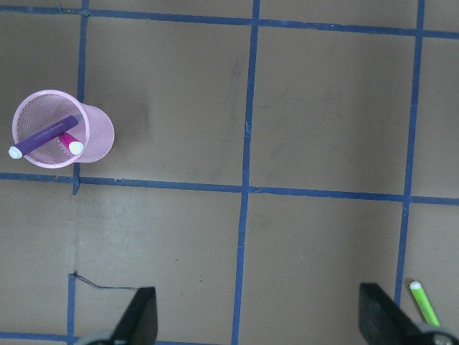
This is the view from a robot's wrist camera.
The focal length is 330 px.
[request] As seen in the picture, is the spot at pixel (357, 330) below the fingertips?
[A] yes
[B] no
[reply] A
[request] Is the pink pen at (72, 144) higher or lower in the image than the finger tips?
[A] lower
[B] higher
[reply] B
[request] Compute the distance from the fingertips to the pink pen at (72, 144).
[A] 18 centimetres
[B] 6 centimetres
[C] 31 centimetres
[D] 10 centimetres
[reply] C
